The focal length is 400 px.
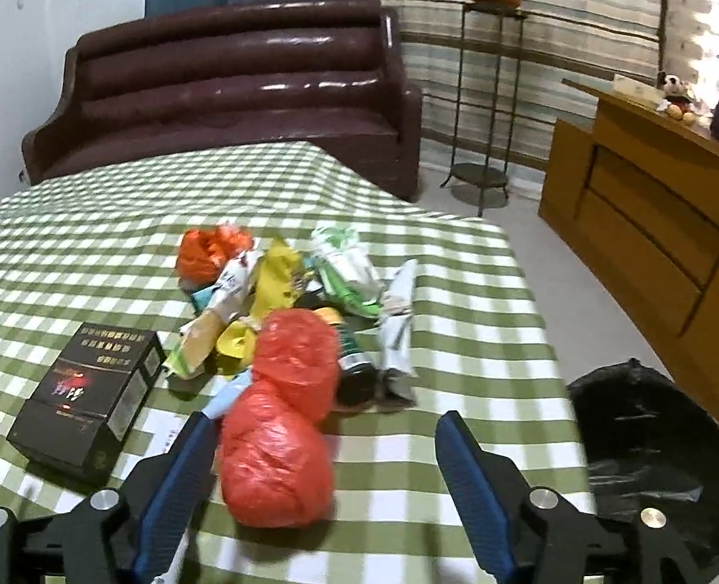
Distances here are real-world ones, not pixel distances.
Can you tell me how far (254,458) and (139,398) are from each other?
92 millimetres

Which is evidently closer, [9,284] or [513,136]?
[9,284]

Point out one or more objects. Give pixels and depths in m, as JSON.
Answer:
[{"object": "orange bag", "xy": [211, 249], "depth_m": 0.257}, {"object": "table", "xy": [17, 262], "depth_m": 0.292}, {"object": "black-lined bin", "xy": [660, 459], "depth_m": 0.299}]

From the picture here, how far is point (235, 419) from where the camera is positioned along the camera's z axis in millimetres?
141

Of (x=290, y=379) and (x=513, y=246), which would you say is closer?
(x=290, y=379)

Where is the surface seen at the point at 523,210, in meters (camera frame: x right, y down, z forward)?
(0.798, -0.399, 1.822)

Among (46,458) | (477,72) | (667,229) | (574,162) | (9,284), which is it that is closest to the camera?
(46,458)

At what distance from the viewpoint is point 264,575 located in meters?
0.12

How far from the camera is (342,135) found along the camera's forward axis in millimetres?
1585

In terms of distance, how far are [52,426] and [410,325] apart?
0.20 metres

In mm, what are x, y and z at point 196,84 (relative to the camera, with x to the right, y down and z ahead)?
(-818, -1097, 1778)

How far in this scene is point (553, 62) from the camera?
1558 mm

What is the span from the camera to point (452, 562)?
0.411ft

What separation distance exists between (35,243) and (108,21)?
95.58 inches

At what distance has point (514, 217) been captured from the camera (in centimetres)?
174.2

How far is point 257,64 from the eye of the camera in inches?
71.32

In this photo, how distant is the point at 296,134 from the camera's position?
5.122ft

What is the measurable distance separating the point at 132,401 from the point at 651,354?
1.37 m
